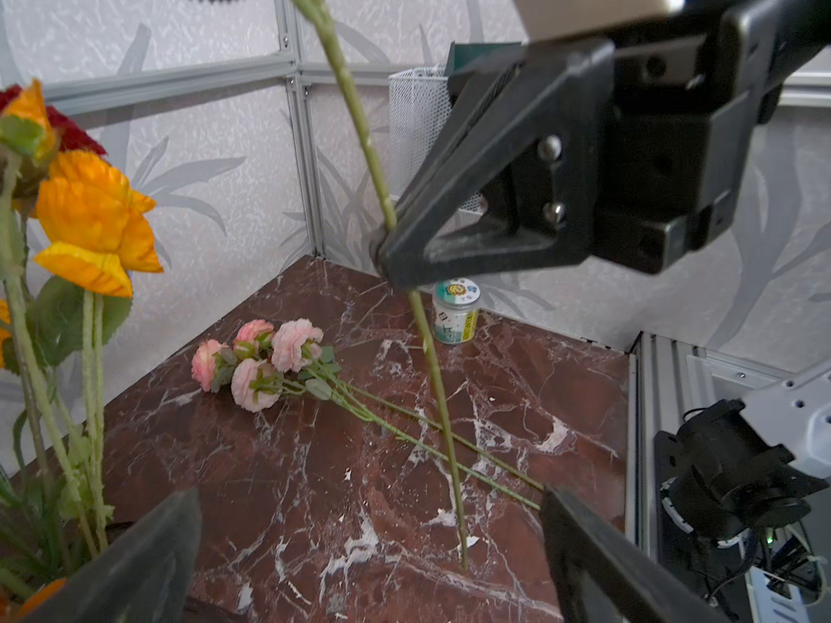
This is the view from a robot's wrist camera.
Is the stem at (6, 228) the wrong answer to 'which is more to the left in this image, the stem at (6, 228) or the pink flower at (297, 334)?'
No
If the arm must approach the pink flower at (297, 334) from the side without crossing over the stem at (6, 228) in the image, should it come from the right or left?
Right
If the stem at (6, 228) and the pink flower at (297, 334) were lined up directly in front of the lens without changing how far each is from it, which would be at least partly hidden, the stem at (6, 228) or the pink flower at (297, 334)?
The pink flower
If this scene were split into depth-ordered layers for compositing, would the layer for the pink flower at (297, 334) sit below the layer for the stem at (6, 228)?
Yes
